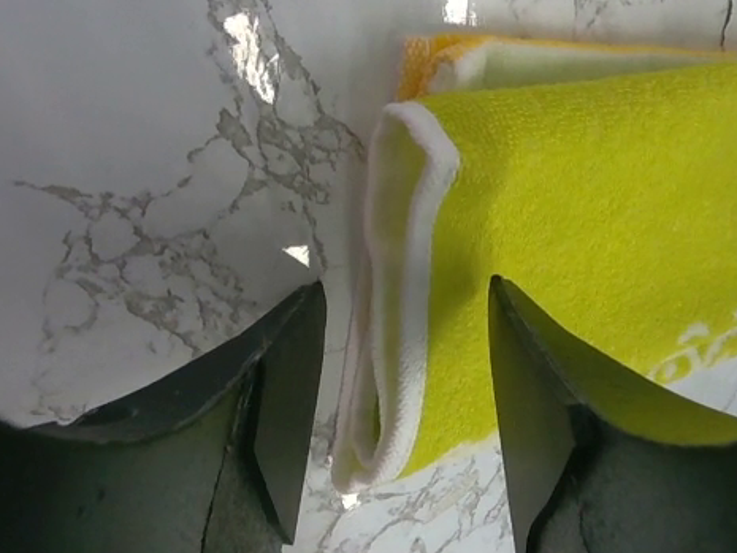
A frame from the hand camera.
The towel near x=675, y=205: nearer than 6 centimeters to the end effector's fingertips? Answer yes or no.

No

